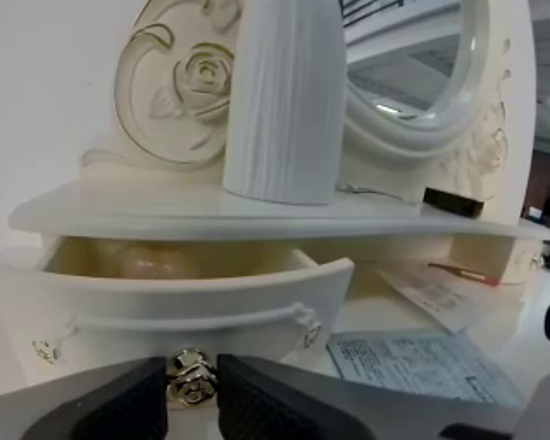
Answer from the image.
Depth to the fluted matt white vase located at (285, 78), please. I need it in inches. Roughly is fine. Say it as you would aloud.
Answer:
Six inches.
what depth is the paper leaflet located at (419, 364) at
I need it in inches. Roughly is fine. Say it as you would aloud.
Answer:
Seven inches.
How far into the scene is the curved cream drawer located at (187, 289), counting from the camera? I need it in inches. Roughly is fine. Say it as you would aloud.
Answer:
Four inches.
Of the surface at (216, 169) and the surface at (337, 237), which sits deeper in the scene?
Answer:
The surface at (216, 169).
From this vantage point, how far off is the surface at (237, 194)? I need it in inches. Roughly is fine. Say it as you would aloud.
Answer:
Seven inches.
